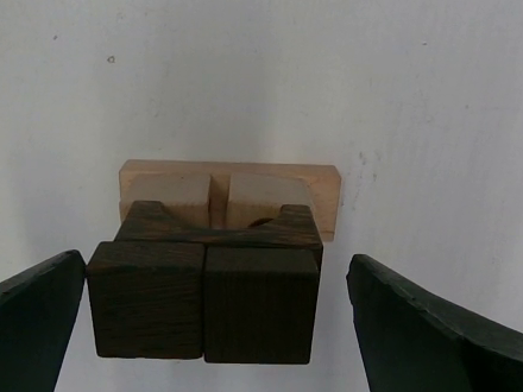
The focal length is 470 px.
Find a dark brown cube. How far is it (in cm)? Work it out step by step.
Location: (145, 295)
Opposite edges: (143, 356), (146, 242)
Size in pixels = √((146 − 143)² + (356 − 242)²) = 114 px
True size ≈ 3.1 cm
Distance = focal length × true size / size in pixels = 470 × 3.1 / 114 = 12.8 cm
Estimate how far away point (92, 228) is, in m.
0.214
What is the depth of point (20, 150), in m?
0.199
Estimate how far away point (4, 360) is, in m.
0.099
